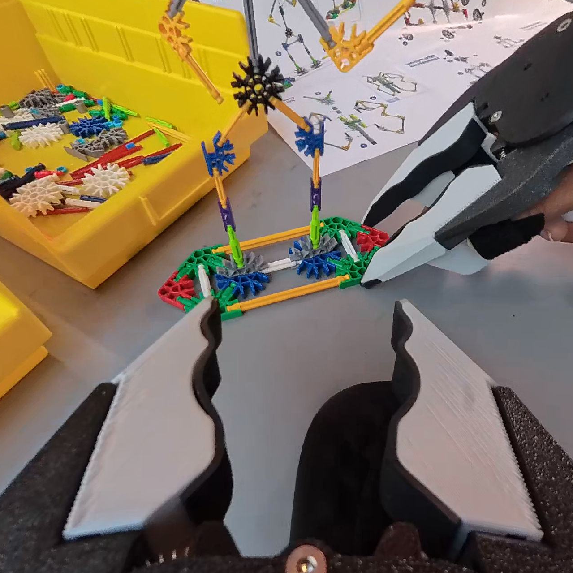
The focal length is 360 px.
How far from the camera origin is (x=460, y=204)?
0.190 meters

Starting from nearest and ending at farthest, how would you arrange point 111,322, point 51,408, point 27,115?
point 51,408 < point 111,322 < point 27,115

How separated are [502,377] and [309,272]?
0.141m

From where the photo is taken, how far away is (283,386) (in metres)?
0.210

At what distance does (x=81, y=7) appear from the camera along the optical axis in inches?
14.98

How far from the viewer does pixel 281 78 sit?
6.43 inches

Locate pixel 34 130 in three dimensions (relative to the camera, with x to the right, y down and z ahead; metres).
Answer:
(-0.244, -0.145, 0.401)

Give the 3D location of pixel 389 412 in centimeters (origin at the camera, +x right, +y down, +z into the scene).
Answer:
(5.4, 6.7, 17.6)

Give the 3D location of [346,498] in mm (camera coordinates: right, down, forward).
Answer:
(27, 97, 149)

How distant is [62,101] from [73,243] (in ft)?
0.973

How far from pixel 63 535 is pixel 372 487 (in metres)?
0.133

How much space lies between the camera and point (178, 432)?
7.5 centimetres

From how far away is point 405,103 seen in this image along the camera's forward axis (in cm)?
41.2

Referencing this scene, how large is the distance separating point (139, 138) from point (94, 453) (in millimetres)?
374

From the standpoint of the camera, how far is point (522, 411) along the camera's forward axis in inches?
3.00

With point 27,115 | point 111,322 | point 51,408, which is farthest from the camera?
point 27,115

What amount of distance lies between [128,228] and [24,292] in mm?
96

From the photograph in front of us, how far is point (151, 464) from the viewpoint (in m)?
0.069

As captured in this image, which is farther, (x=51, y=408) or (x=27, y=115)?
(x=27, y=115)

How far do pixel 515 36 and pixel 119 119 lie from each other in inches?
19.57

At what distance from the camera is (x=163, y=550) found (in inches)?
2.35
